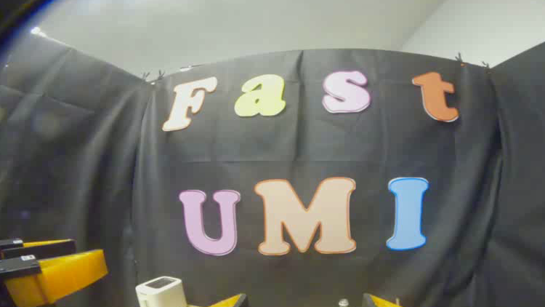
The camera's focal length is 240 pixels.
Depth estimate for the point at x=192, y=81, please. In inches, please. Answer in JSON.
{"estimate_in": 44.7}
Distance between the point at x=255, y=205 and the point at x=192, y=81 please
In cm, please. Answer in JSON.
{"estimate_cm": 80.4}
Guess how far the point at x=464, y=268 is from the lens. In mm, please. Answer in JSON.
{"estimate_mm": 599}
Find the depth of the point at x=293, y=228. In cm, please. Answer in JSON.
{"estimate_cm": 81.1}
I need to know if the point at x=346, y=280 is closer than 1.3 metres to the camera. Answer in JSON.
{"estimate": true}
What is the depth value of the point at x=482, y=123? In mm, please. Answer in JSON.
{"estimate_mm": 735}
